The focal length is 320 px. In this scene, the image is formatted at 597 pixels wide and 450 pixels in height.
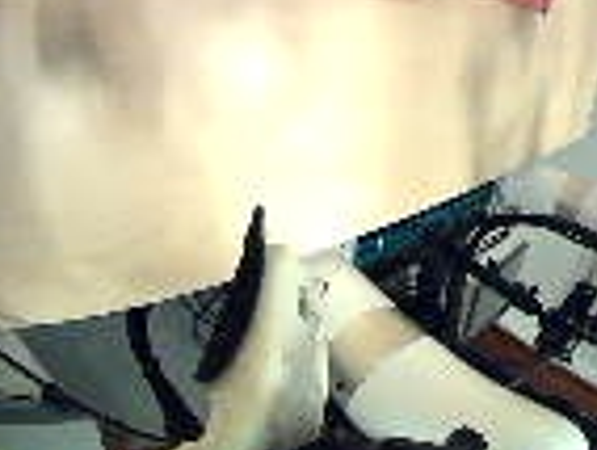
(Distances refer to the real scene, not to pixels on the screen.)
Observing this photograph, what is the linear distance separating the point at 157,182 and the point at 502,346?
69.35 inches

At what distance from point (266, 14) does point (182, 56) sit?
5.8 cm

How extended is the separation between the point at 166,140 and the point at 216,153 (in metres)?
0.034

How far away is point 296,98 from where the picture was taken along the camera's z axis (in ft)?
0.708

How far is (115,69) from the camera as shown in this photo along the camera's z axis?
0.160 meters

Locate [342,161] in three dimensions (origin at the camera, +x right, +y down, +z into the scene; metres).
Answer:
(0.036, -0.052, 0.266)

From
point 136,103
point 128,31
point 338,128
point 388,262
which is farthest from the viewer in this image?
point 388,262

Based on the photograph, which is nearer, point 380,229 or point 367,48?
point 367,48

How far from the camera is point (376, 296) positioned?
0.289 metres

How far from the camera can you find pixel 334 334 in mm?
260

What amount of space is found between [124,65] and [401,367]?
25.8 centimetres

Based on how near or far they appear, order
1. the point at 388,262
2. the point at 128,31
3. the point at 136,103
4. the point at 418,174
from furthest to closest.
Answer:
the point at 388,262 > the point at 418,174 > the point at 136,103 > the point at 128,31

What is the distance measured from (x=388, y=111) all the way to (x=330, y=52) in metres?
0.083

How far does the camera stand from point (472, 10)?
23.1 cm

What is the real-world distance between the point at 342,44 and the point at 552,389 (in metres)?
1.747

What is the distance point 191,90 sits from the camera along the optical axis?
0.605 feet

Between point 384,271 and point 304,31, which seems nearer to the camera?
point 304,31

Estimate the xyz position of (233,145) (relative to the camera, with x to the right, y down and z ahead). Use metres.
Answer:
(-0.045, -0.051, 0.216)

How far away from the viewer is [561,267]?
1.151m

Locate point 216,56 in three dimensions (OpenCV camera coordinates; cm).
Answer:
(-5.5, -9.5, 17.8)

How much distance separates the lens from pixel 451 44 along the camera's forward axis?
244 millimetres

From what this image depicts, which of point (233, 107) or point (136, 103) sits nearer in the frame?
point (136, 103)

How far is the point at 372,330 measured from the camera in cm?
25.2
